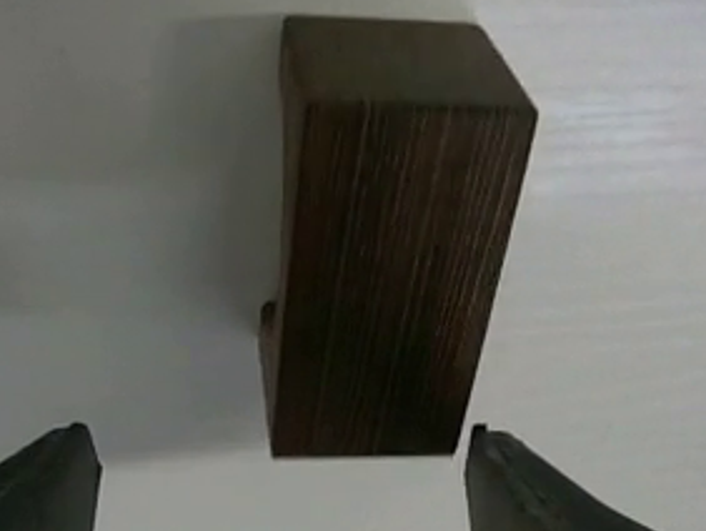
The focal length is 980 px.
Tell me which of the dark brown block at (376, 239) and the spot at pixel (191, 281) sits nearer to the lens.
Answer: The dark brown block at (376, 239)
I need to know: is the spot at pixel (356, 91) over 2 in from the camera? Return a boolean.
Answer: True
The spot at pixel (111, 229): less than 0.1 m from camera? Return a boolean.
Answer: False
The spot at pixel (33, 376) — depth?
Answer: ~17.0 cm
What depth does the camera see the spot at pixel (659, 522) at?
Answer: ~21.7 cm
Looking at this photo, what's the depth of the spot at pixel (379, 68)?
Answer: ~12.8 cm
